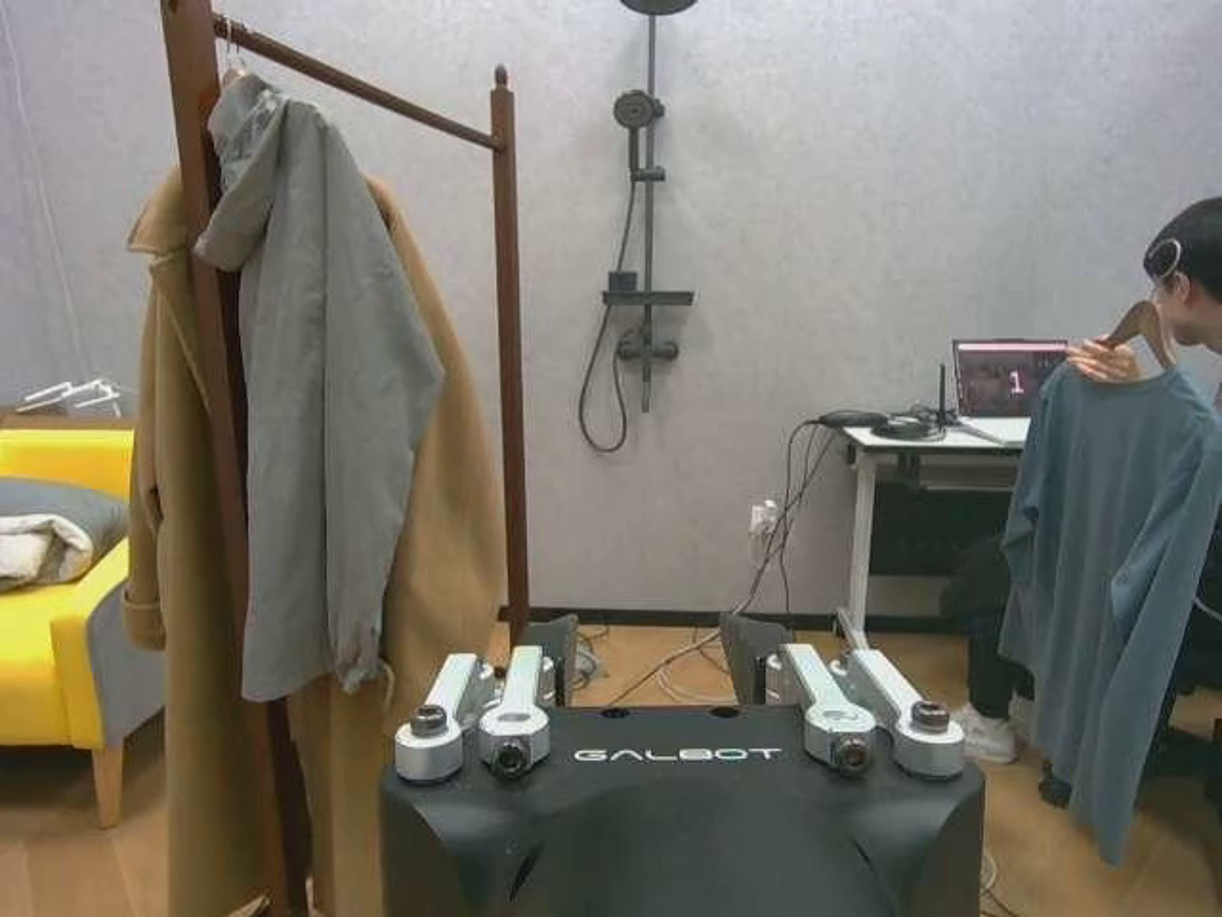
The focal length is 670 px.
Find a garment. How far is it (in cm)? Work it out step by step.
Position in the image: (340, 363)
Edges: (298, 103), (358, 686)
Size in pixels = √((358 − 298)² + (686 − 103)²) = 586 px
True size ≈ 55.0 cm
Depth = focal length × true size / size in pixels = 670 × 55.0 / 586 = 62.9 cm
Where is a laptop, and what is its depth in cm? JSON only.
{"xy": [999, 373], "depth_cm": 173.1}
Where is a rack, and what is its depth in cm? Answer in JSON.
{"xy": [193, 29], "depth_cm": 67.1}
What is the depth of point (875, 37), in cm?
175.9
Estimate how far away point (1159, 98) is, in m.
1.750
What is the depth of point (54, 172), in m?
1.970
